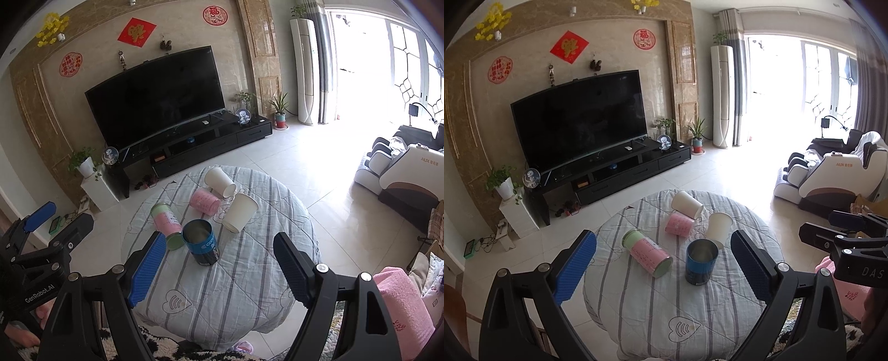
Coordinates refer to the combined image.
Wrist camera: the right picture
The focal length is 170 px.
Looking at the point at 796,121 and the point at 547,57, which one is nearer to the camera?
the point at 547,57

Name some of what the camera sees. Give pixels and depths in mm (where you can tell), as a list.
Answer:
- massage chair [832, 171]
- striped cloth [666, 300]: 331 mm
- black stand [615, 169]: 1893 mm
- blue tin cup [701, 262]: 333 mm
- pink cup [678, 223]: 472 mm

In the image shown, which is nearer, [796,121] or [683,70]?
[683,70]

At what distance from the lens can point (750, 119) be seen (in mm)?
2766

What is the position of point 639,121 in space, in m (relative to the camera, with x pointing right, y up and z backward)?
(-0.267, 0.739, -1.969)

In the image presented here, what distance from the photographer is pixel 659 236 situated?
499 mm

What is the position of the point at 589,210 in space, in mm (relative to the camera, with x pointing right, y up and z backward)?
(-786, -301, -1713)

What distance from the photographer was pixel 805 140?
2.28 m

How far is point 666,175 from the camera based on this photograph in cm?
217.7

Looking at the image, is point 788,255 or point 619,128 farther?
point 619,128

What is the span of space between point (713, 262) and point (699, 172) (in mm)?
1898

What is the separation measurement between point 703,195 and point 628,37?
210.8cm

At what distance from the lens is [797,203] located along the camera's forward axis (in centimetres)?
141.5

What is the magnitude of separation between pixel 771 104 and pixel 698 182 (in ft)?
8.20

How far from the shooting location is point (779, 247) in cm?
40.5

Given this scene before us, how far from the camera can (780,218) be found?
136.1cm

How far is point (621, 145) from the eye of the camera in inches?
80.82

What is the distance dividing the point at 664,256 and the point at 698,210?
205 millimetres
